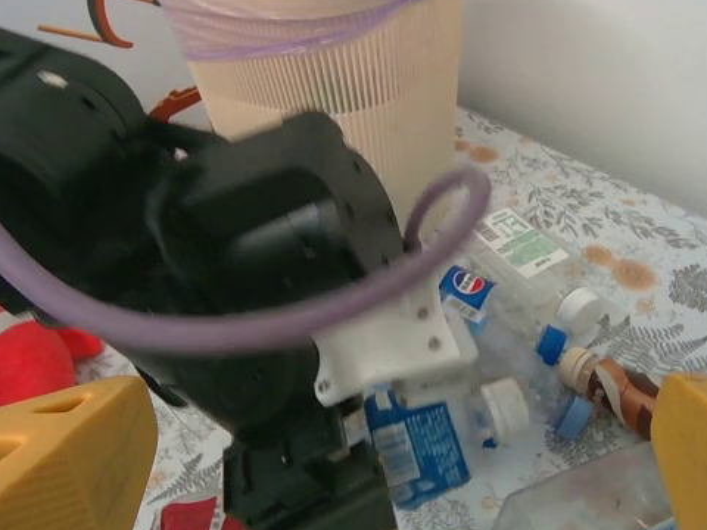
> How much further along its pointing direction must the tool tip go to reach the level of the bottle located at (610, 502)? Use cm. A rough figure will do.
Along where the gripper points, the separation between its tips and the bottle located at (610, 502) is 18 cm.
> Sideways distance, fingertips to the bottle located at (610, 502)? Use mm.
Measured left/right from the fingertips, the bottle located at (610, 502) sits 138 mm to the right.
